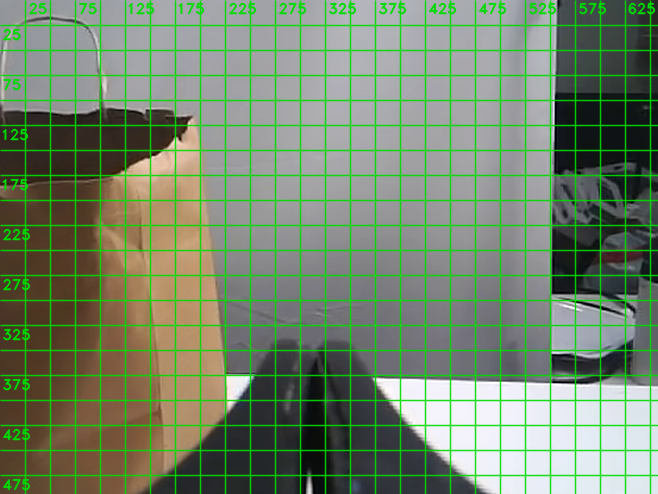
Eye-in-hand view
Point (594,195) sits 367 cm from the camera.
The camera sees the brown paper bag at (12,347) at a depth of 35 cm.
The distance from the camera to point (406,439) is 9 cm.
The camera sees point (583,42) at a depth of 373 cm.
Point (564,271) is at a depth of 349 cm.
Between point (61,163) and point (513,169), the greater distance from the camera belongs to point (513,169).
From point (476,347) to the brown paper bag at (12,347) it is 69 cm.
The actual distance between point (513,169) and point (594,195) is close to 299 cm.
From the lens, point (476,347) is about 94 cm away.
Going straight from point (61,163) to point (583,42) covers 369 cm.
